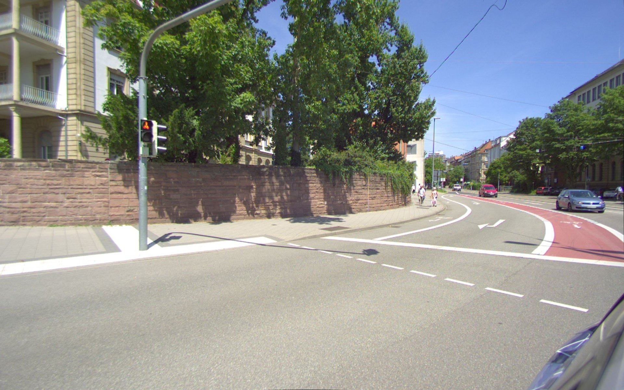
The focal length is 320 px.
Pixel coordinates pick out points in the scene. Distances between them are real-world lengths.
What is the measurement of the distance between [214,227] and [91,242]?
3.91 m

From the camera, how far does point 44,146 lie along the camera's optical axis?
24.1 meters

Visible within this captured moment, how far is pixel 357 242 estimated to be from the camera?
368 inches

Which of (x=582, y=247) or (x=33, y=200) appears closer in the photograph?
(x=582, y=247)

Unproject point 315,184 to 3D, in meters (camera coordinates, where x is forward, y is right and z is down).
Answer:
(16.17, 0.38, -0.32)

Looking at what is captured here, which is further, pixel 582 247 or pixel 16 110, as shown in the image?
pixel 16 110

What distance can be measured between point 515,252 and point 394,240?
2.99 m

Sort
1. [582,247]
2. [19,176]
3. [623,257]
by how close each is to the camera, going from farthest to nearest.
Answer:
[19,176] → [582,247] → [623,257]

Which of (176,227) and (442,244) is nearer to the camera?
(442,244)

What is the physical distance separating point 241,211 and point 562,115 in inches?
2350

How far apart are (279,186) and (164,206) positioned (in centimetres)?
496

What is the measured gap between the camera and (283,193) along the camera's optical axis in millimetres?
15061

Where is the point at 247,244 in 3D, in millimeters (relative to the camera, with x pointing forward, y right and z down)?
(9060, -1686, 1442)

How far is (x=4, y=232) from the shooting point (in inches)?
388

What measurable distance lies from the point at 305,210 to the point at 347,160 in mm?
5277

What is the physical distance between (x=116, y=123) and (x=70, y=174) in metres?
2.38

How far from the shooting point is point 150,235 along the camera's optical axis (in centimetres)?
991

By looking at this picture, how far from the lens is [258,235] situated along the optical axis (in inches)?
411

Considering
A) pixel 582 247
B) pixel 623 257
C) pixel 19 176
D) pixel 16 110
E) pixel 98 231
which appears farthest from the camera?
pixel 16 110

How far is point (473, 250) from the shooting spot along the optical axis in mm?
8019

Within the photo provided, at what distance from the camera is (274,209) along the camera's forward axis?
14834mm

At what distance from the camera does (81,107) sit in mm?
22707

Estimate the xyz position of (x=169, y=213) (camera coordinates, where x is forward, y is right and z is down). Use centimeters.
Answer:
(1269, -544, 83)
